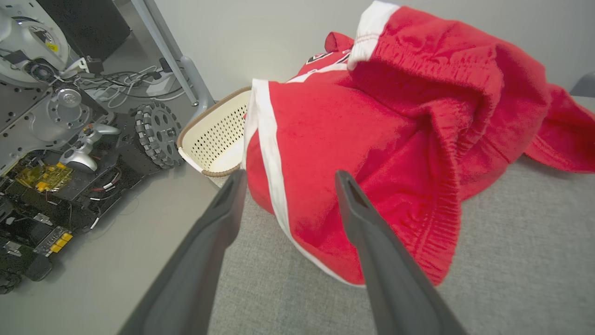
Input: How much distance lies between the point at (x=68, y=121) and the floor at pixel (x=116, y=261), point to point (mm)?
Output: 445 mm
Input: Distance of the point at (x=68, y=121) from the lens (mm)?
Output: 649 mm
Input: The floor at pixel (x=116, y=261) is less than 430 mm from camera, true? Return a boolean.
Output: false
Input: Depth of the point at (x=108, y=260) minus depth of the red shorts at pixel (x=348, y=139) (mm)?
Output: 429 mm
Input: Report the depth value at the basket at pixel (x=209, y=139). Use mm.
Output: 685 mm
Input: Now find how far the basket at pixel (x=209, y=139) is from the point at (x=108, y=260). Use mm.
Output: 415 mm
Input: depth of the point at (x=212, y=261)
Use mm.
Output: 67 mm
